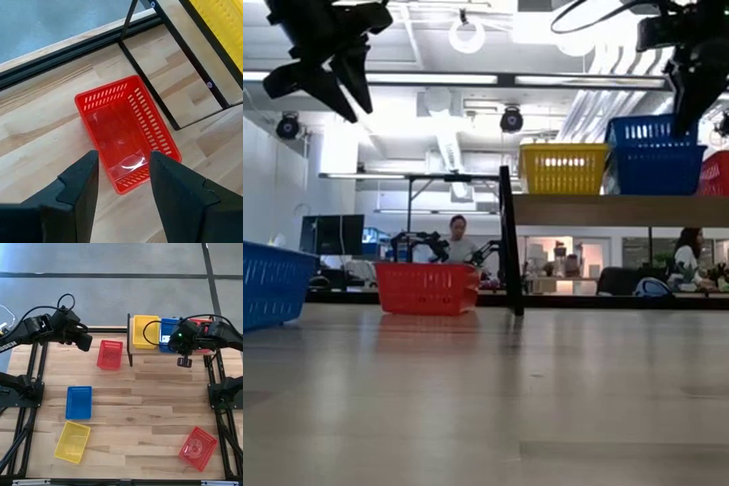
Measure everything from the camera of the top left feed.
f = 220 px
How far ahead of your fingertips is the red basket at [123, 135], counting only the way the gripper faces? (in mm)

About 249 millimeters, forward only.

